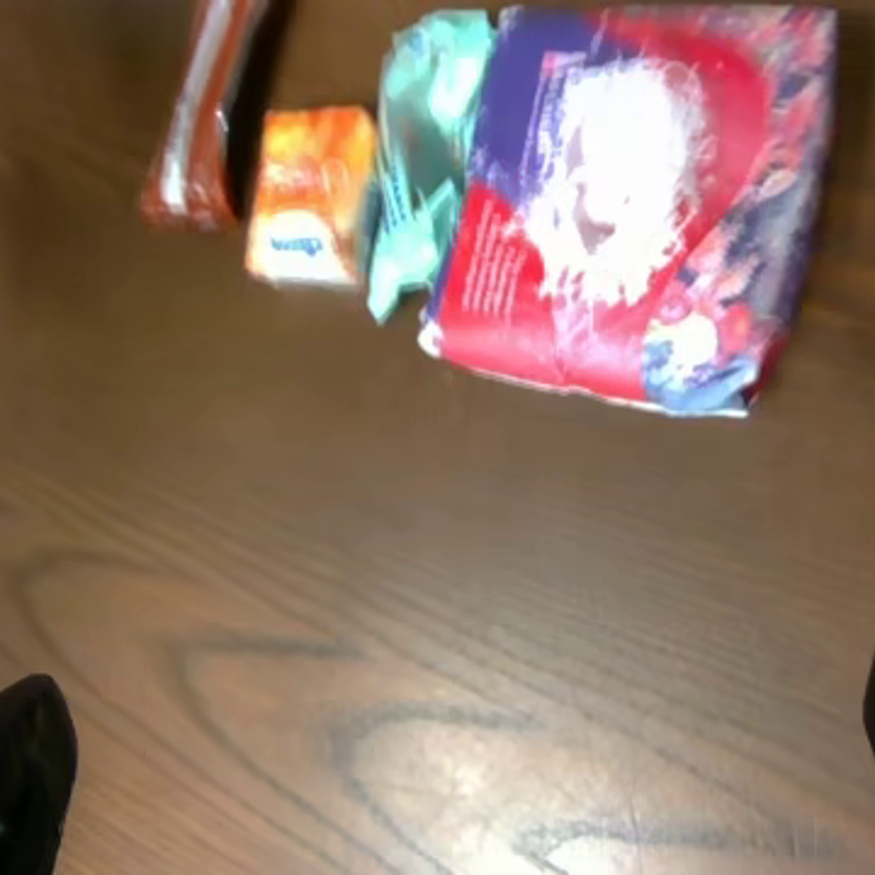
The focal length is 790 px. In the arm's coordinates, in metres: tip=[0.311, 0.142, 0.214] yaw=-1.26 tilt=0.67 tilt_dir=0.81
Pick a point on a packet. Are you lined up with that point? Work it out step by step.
Packet: pixel (314, 205)
Spot straight below the gripper: (655, 609)
Error right in the picture ≈ -0.128 m
Error up in the picture ≈ 0.164 m
Picture right, in the arm's axes = (cos(yaw), sin(yaw)) = (cos(-1.26), sin(-1.26)) = (0.306, -0.952)
Picture up, in the arm's axes = (-sin(yaw), cos(yaw)) = (0.952, 0.306)
Move = error right × picture right + error up × picture up = -0.128 × (0.306, -0.952) + 0.164 × (0.952, 0.306) = (0.117, 0.172) m
Target = tip + move = (0.311, 0.142) + (0.117, 0.172) = (0.428, 0.314) m
Length of the move = √(0.117² + 0.172²) = 0.208 m
Lined up (within 0.02 m)? 0.208 ≥ 0.02, so no
